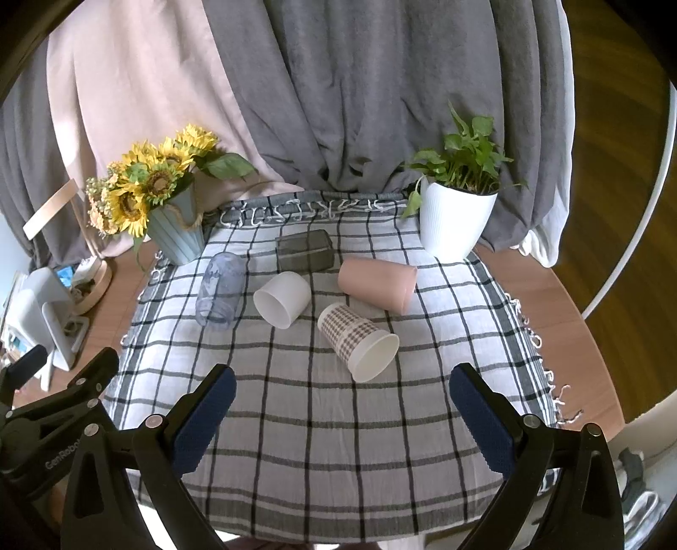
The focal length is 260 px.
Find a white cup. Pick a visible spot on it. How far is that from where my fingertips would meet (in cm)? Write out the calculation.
Where the fingertips would meet: pixel (344, 362), depth ≈ 12.9 cm
White cup: pixel (283, 298), depth ≈ 33.6 cm
Forward = object depth - fingertip depth = 33.6 - 12.9 = 20.7 cm
Right of the fingertips ≈ -7.8 cm
Down from the fingertips ≈ -2.6 cm
Straight-line distance = √(forward² + right² + down²) = √(20.7² + (-7.8)² + (-2.6)²) = 22.3 cm
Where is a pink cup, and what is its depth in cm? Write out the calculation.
Pixel: (381, 283)
Edges: (340, 268), (413, 292)
Size in the image = √((413 - 340)² + (292 - 268)²) = 77 px
Actual size ≈ 11.1 cm
Distance = focal length × actual size / size in the image = 260 × 11.1 / 77 = 37.5 cm
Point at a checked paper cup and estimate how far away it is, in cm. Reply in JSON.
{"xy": [367, 348], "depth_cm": 27.5}
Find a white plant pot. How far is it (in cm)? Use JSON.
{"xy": [455, 216], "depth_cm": 38.3}
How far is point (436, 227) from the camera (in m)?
0.424
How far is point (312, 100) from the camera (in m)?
0.385
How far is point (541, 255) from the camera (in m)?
0.460
